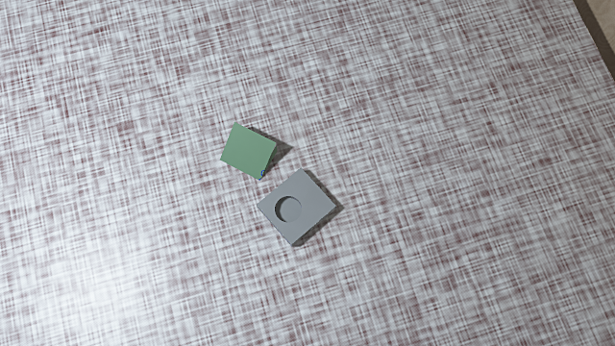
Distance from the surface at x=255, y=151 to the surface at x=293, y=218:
91 millimeters
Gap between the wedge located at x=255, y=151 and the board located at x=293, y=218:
23 millimeters
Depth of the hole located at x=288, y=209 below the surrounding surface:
9 millimeters
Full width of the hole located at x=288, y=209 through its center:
31 millimeters
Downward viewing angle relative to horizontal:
73°
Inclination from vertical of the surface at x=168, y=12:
90°
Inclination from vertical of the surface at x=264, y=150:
55°
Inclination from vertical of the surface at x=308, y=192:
90°
